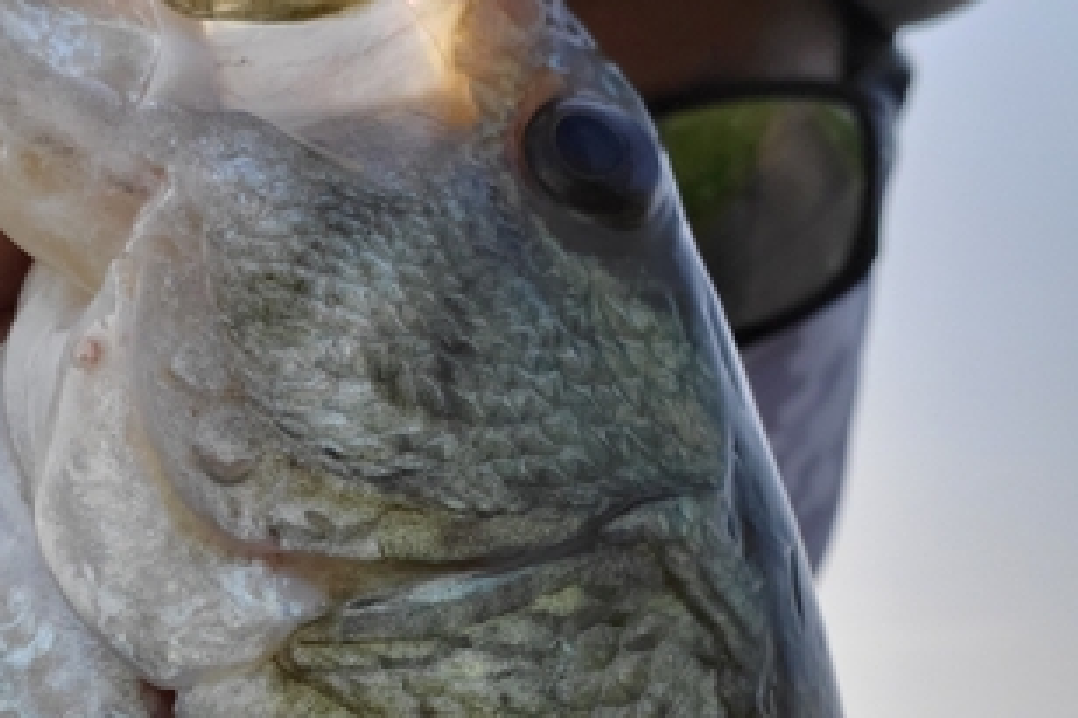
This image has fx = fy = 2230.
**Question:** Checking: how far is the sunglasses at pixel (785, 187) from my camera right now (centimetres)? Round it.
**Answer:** 41 centimetres.

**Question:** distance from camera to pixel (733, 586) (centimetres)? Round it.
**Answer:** 21 centimetres.

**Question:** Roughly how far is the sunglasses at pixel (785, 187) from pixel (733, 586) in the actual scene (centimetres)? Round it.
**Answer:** 21 centimetres.

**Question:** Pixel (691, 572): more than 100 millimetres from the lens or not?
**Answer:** Yes.

